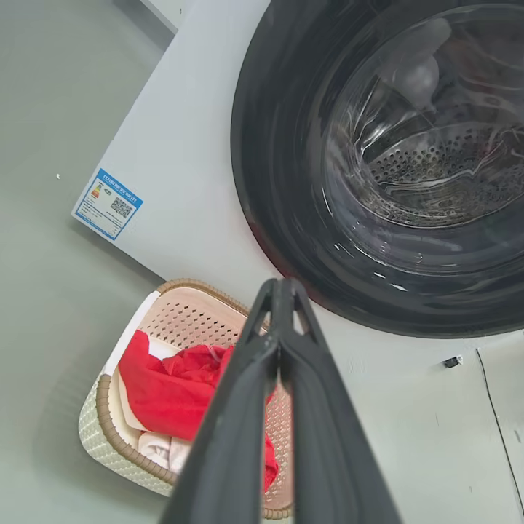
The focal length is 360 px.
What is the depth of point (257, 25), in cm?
33.3
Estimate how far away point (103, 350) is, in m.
0.500
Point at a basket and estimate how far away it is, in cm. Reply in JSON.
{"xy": [191, 315], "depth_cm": 46.9}
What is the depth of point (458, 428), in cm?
118.6
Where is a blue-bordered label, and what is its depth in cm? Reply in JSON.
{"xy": [110, 204], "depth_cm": 49.0}
